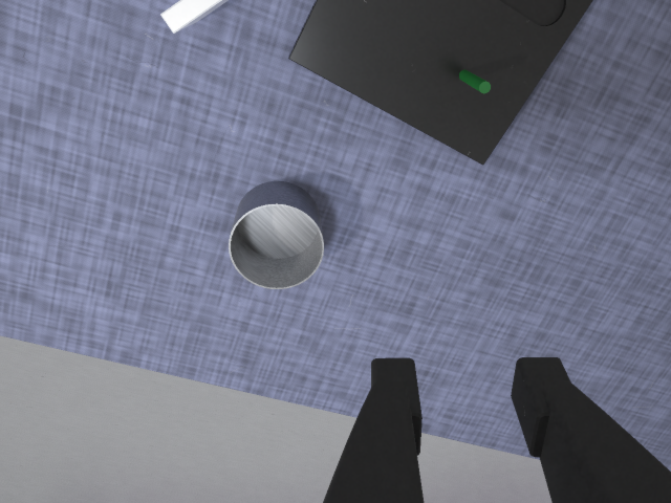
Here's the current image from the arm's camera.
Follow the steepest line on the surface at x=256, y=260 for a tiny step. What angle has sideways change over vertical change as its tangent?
1°
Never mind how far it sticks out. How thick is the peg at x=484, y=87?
0.7 cm
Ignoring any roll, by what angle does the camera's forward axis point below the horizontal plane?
63°
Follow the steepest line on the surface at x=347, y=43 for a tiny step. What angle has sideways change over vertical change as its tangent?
90°
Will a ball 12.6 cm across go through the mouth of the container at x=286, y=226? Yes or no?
no
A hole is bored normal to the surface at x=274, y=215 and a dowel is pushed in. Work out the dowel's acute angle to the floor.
90°
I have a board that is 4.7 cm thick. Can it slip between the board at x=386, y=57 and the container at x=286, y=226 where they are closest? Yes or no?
yes
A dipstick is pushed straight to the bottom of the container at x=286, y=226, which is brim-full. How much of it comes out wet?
4.3 cm
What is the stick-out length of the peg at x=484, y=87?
4.3 cm
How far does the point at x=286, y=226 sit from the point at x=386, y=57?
13.5 cm
